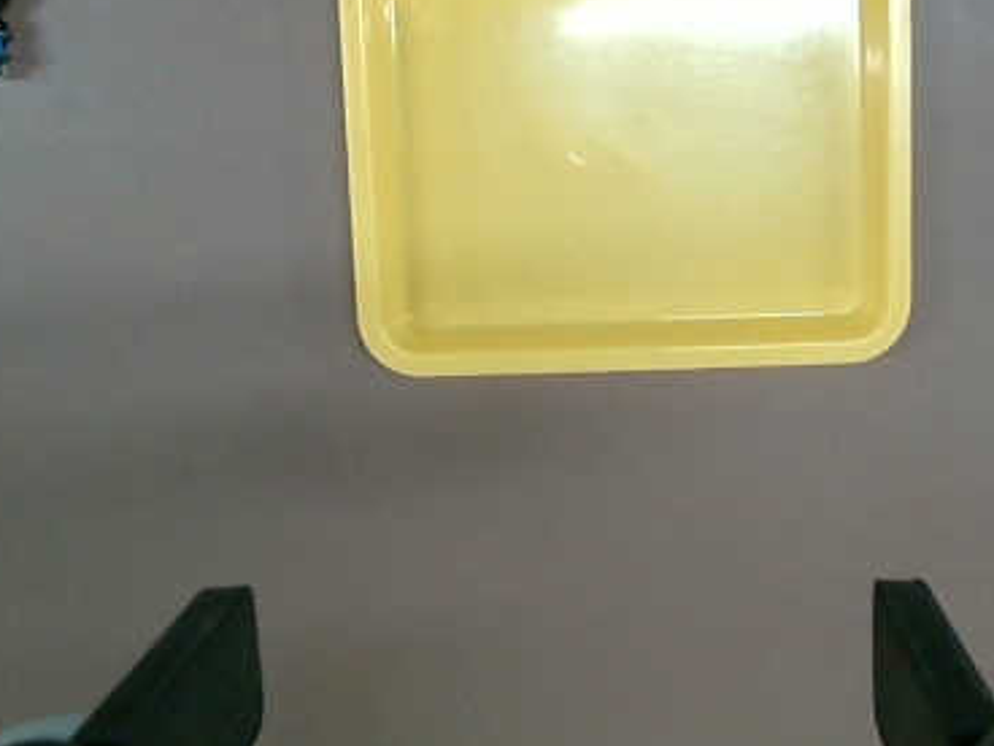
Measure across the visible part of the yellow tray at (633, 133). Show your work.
Physical size ≈ 33.0 cm
Edges: (351, 153), (910, 139)
Size in the image = √((910 - 351)² + (153 - 139)²) = 559 px
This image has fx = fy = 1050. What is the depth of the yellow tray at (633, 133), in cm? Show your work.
Distance = focal length × physical size / size in the image = 1050 × 33.0 / 559 = 62.0 cm
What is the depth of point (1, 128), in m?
0.641
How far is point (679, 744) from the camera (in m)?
0.688
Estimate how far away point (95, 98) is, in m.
0.639
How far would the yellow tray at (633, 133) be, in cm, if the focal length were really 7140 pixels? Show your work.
Distance = focal length × physical size / size in the image = 7140 × 33.0 / 559 = 421.5 cm
